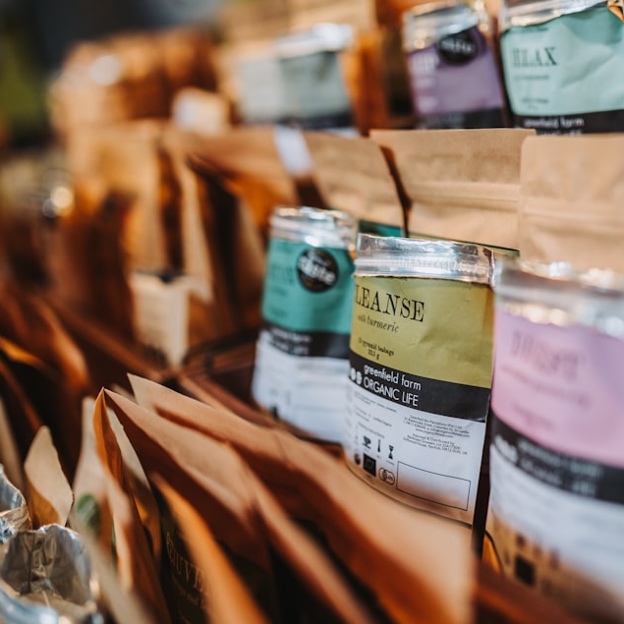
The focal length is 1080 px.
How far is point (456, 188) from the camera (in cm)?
59.0
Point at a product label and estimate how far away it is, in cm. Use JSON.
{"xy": [576, 467], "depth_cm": 43.9}
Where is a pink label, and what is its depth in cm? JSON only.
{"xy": [578, 392], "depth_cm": 43.7}
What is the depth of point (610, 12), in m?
0.573
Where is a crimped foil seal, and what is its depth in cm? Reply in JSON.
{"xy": [593, 299], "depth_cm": 42.5}
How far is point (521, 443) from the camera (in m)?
0.468
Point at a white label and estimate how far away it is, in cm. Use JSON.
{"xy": [576, 543], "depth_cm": 44.3}
